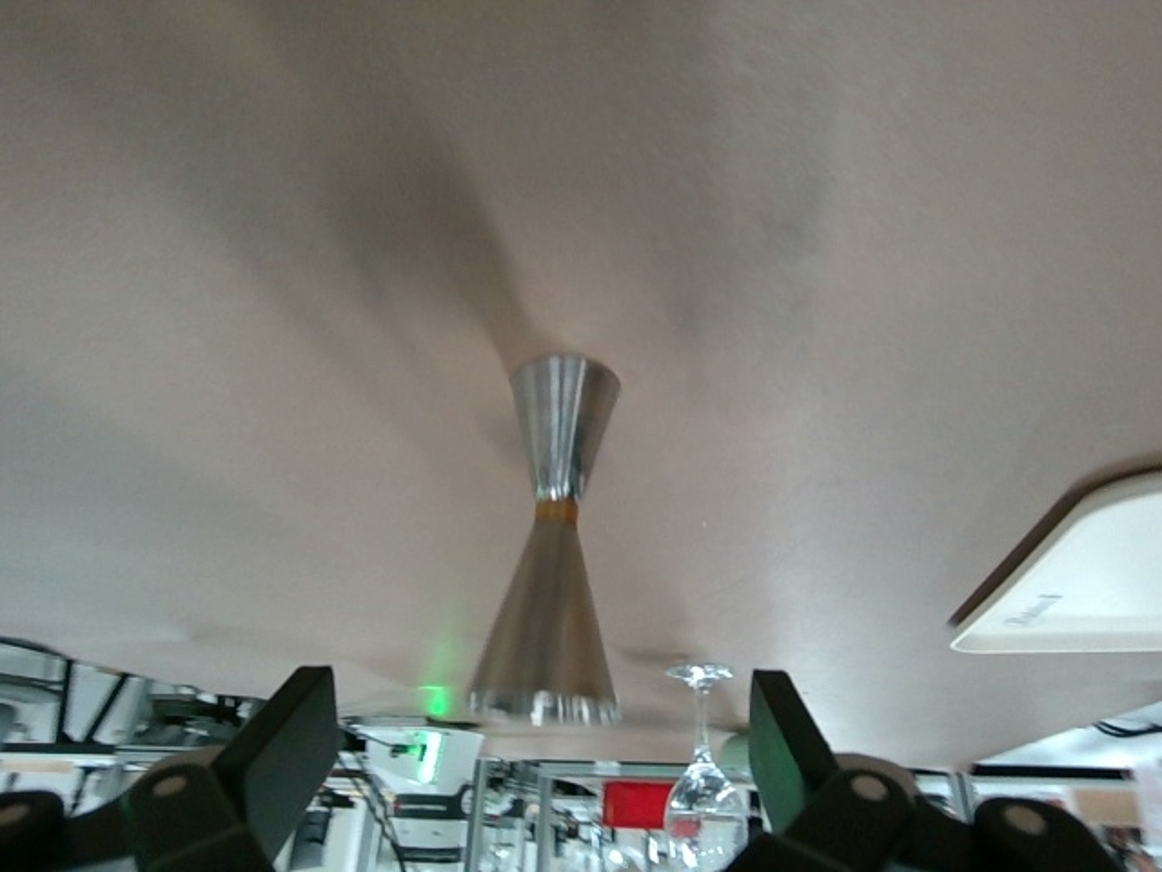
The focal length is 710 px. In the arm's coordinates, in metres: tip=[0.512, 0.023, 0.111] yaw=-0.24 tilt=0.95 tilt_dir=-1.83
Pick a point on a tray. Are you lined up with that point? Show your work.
Tray: at (1073, 589)
Spot straight below the gripper: (561, 313)
Offset right in the picture ≈ 0.311 m
Offset up in the picture ≈ -0.254 m
Picture right, in the arm's axes = (cos(yaw), sin(yaw)) = (cos(-0.24), sin(-0.24)) = (0.971, -0.238)
Picture up, in the arm's axes = (-sin(yaw), cos(yaw)) = (0.238, 0.971)
Move = offset right × picture right + offset up × picture up = 0.311 × (0.971, -0.238) + (-0.254) × (0.238, 0.971) = (0.242, -0.321) m
Target = tip + move = (0.512, 0.023) + (0.242, -0.321) = (0.754, -0.298) m
Length of the move = √(0.242² + (-0.321)²) = 0.402 m
Lined up (within 0.02 m)? 0.402 ≥ 0.02, so no
